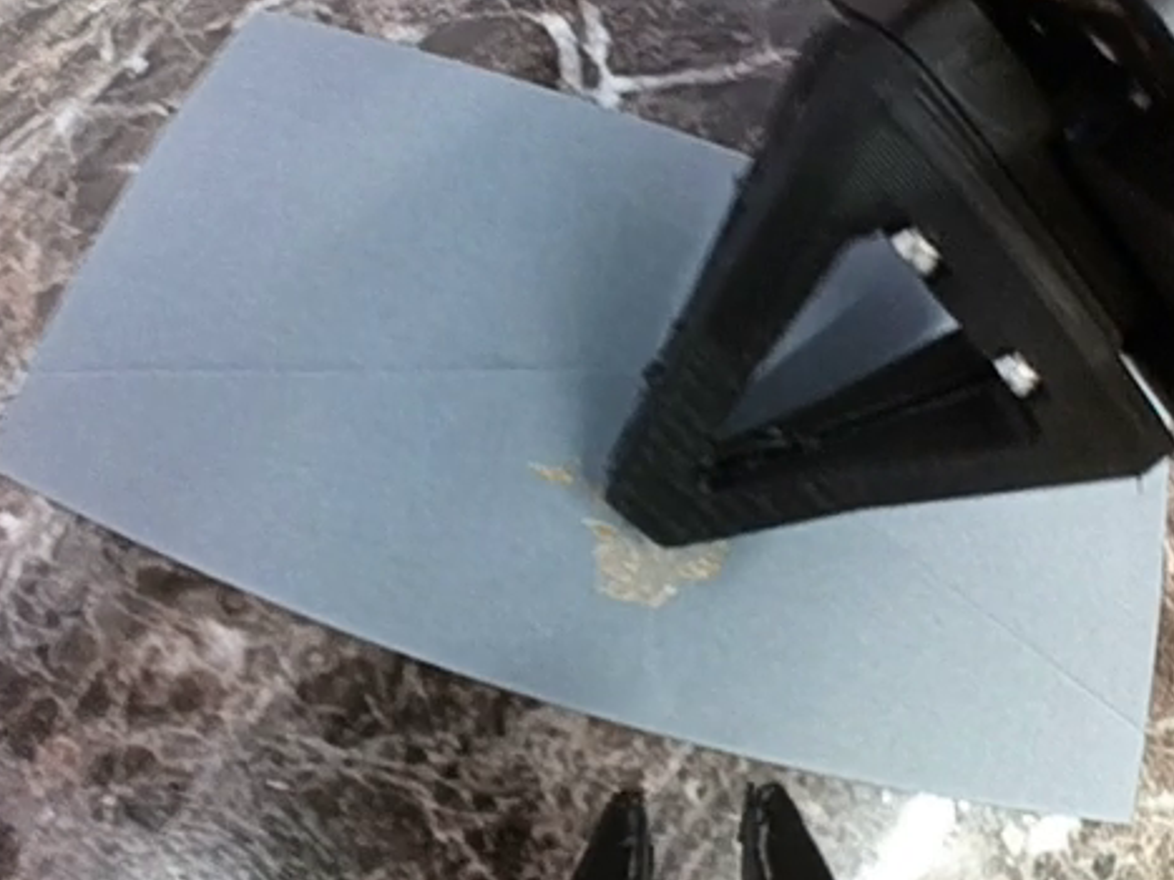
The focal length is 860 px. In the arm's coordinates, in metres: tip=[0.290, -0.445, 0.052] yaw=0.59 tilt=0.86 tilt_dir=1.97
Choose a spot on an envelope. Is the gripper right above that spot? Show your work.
Envelope: pixel (345, 348)
Spot straight below the gripper: (651, 796)
Gap right in the image ≈ -0.054 m
Gap up in the image ≈ 0.072 m
Image right, in the arm's axes = (cos(yaw), sin(yaw)) = (cos(0.59), sin(0.59)) = (0.831, 0.556)
Image up, in the arm's axes = (-sin(yaw), cos(yaw)) = (-0.556, 0.831)
Move = gap right * image right + gap up * image up = -0.054 * (0.831, 0.556) + 0.072 * (-0.556, 0.831) = (-0.085, 0.030) m
Target = tip + move = (0.290, -0.445) + (-0.085, 0.030) = (0.205, -0.415) m
Distance to move = sqrt((-0.085)^2 + 0.030^2) = 0.090 m
Lined up (within 0.02 m)? 0.090 >= 0.02, so no
